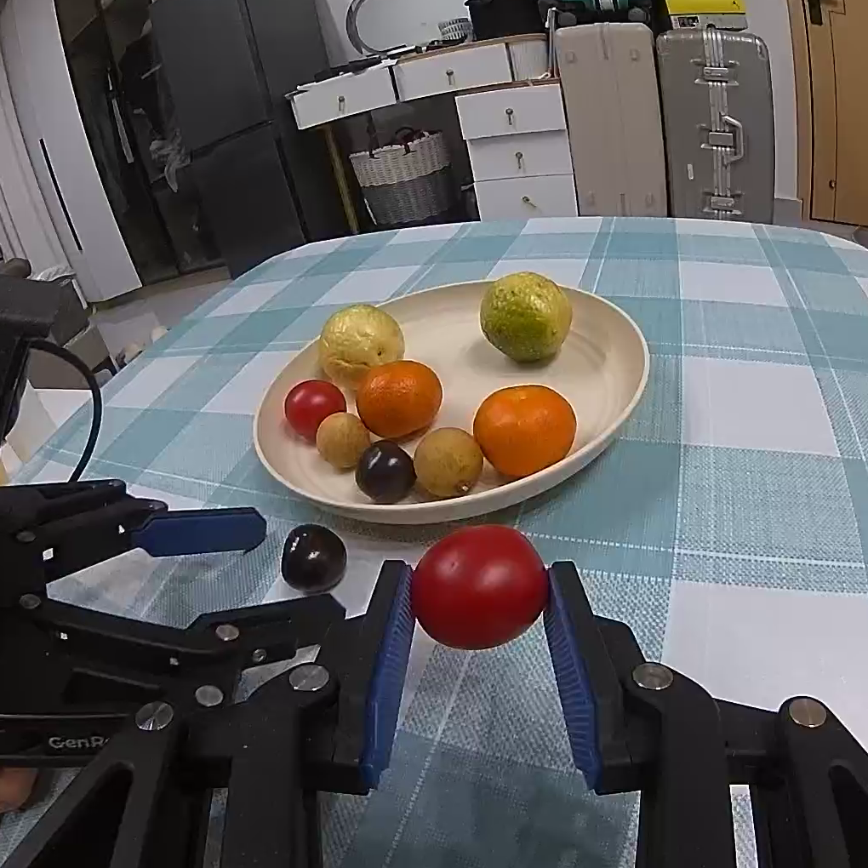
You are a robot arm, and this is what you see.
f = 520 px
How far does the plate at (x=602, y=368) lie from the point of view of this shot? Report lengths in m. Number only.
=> 0.267
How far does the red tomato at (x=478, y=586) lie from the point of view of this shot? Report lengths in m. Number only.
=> 0.108
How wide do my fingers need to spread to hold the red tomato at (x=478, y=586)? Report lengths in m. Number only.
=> 0.030
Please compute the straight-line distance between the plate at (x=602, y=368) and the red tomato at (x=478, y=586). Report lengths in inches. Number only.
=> 7.3
